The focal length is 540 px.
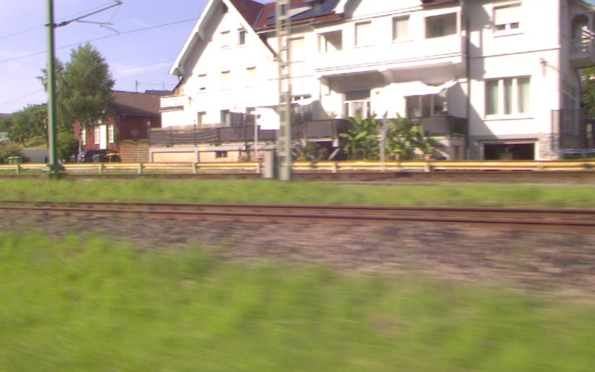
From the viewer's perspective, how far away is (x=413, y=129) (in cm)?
2622

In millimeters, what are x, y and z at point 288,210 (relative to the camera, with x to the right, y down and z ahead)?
(-164, 416, 9833)

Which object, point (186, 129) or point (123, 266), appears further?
point (186, 129)

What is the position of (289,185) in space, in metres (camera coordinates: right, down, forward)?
(-0.20, -0.02, 13.32)

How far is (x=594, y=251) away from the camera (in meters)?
5.25

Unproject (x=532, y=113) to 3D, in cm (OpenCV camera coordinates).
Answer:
(1181, -346, 2678)

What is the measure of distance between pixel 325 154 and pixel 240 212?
1758 cm

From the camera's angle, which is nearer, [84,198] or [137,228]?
[137,228]

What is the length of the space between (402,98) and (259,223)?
79.1ft

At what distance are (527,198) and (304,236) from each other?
5.08 meters

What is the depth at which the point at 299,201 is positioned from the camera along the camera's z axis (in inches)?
444

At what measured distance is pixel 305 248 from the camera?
21.7 feet

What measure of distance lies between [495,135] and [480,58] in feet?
13.1

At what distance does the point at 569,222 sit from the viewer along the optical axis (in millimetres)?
7379

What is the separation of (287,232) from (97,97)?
156 feet

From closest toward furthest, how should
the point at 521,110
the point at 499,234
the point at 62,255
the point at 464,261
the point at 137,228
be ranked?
1. the point at 464,261
2. the point at 499,234
3. the point at 62,255
4. the point at 137,228
5. the point at 521,110

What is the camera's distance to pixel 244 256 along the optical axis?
22.0 feet

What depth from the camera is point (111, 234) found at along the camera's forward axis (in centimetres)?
803

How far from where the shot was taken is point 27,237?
349 inches

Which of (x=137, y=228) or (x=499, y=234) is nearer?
(x=499, y=234)

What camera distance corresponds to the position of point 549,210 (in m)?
7.62

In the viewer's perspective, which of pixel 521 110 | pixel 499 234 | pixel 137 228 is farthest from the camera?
pixel 521 110

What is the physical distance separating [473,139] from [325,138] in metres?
7.83
